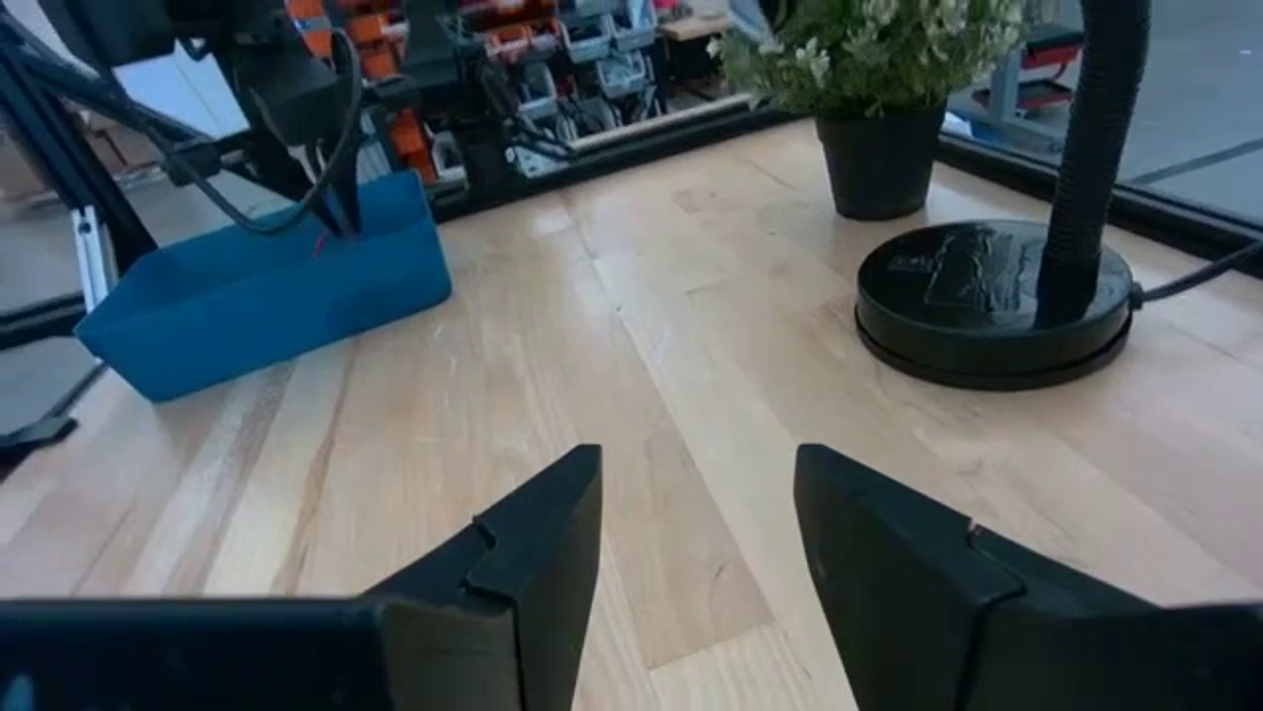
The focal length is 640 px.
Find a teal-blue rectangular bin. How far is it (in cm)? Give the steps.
Location: (233, 299)
Edge pixels: (90, 350), (435, 231)
Size in the image = sqrt((435 - 90)^2 + (350 - 231)^2) = 365 px
Actual size: about 24.0 cm
Depth = focal length * actual size / size in the image = 640 * 24.0 / 365 = 42.1 cm
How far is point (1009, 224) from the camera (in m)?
0.353
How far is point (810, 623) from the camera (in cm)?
21.7
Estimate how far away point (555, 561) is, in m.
0.071
